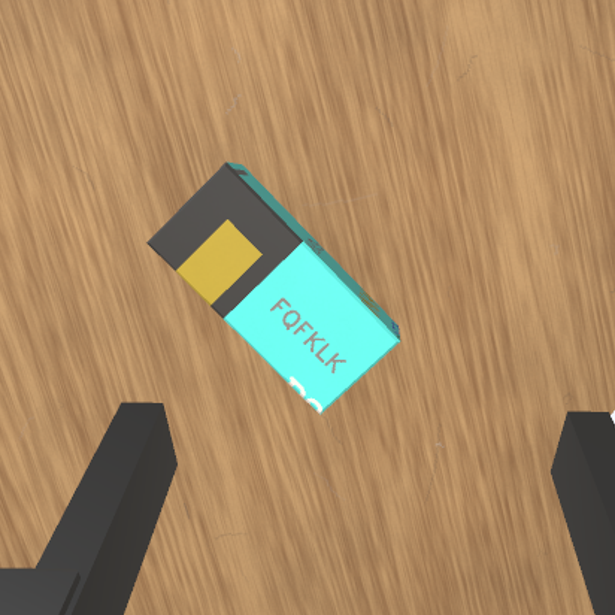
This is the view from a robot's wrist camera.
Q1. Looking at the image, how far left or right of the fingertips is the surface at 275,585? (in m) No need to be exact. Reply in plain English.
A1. The lateral offset of the surface at 275,585 from the gripper fingertips is 0.03 m left.

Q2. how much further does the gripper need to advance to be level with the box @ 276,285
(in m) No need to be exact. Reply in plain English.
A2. In the pointing direction, the distance still to close between the jaws and the box @ 276,285 is 0.04 m.

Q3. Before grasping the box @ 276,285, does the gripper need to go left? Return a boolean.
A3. True

